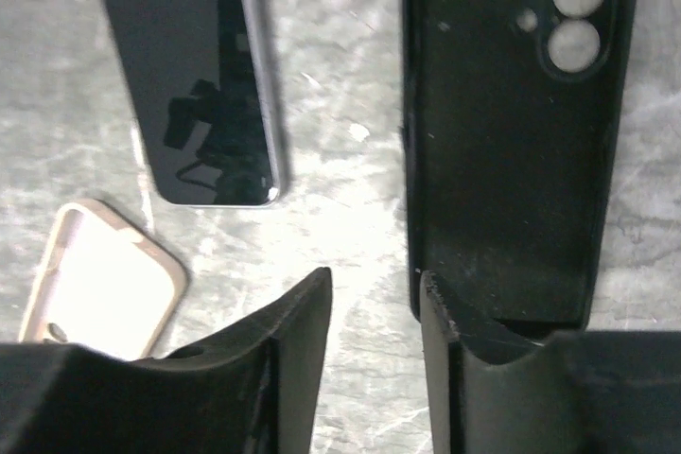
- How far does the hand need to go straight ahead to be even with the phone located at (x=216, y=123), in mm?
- 69 mm.
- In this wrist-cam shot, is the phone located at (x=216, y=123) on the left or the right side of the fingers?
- Left.
